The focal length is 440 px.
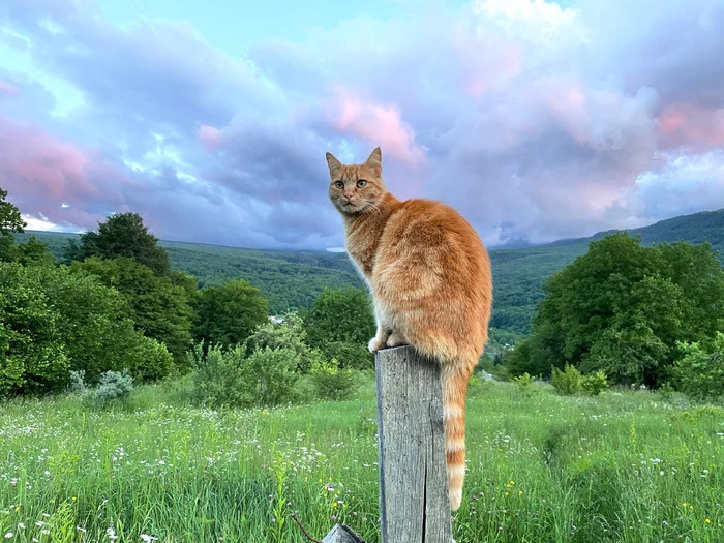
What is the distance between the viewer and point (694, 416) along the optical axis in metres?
9.00

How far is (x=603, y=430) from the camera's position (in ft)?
28.8

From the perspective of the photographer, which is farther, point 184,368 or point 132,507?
point 184,368

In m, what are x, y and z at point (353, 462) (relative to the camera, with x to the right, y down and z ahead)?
(-0.10, 2.20, 5.08)

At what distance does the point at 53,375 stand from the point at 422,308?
20.3 metres

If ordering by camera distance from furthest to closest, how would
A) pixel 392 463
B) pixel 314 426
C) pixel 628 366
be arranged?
pixel 628 366 → pixel 314 426 → pixel 392 463

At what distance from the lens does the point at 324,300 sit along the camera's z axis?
42.8 m

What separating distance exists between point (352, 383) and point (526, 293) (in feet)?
178

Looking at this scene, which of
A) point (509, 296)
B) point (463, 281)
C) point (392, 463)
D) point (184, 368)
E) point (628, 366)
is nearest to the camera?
point (392, 463)

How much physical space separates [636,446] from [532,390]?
12275 mm

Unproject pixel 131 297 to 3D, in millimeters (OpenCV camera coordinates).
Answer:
(-16682, 1874, 31969)

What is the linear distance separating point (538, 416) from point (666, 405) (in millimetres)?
5367

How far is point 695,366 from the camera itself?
12320 mm

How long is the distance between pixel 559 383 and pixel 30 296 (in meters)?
22.6

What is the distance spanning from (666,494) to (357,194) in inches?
166

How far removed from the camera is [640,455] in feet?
17.9

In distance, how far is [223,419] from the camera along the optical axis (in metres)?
9.38

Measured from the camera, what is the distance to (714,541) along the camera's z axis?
3523 millimetres

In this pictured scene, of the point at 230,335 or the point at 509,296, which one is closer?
the point at 230,335

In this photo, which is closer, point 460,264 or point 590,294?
point 460,264

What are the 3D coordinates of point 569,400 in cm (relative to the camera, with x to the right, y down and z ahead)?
(737, 460, 1568)

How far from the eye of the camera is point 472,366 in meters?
2.71

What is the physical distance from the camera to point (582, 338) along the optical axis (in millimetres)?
29984
